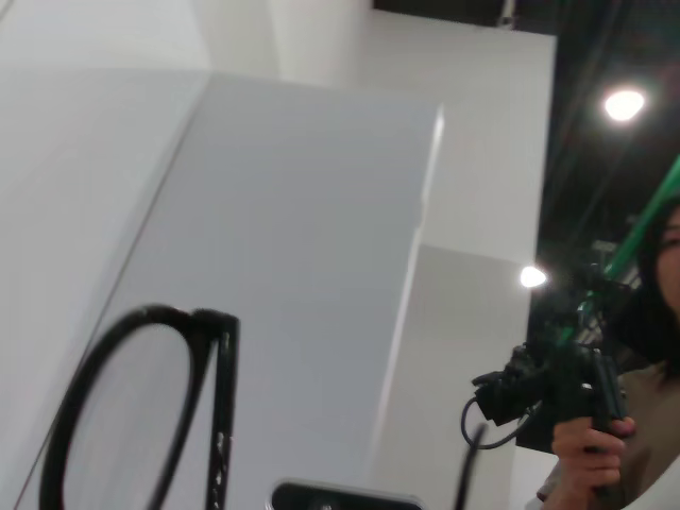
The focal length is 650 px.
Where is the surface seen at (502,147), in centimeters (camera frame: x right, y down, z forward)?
(56.1, -36.8, 215.7)

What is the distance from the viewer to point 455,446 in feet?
5.595

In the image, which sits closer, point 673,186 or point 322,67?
point 322,67

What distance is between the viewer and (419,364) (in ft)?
5.950

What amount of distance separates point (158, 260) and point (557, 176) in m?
3.676

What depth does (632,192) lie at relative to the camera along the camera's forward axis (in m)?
4.005

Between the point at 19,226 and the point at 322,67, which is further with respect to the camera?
the point at 322,67

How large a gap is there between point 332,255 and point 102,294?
300mm

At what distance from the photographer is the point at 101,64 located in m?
0.755

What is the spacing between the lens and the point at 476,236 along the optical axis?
2004mm

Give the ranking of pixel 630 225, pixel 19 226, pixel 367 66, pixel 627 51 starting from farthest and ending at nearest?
pixel 630 225, pixel 627 51, pixel 367 66, pixel 19 226

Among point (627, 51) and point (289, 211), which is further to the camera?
point (627, 51)

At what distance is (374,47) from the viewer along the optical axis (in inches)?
92.45

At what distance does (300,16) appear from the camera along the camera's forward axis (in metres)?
1.510

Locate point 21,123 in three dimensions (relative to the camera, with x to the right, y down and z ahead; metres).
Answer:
(-0.304, -0.131, 0.640)

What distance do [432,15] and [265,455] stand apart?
207.6 cm

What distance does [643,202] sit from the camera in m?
4.066

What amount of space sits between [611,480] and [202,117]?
0.730 m

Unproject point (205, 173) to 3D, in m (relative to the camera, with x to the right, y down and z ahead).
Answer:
(-0.184, -0.122, 0.936)

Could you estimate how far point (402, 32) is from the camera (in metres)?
2.383

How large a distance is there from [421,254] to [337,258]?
3.743ft

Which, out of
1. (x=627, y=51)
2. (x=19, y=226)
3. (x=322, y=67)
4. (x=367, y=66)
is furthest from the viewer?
(x=627, y=51)

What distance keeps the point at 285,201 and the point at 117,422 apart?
14.20 inches
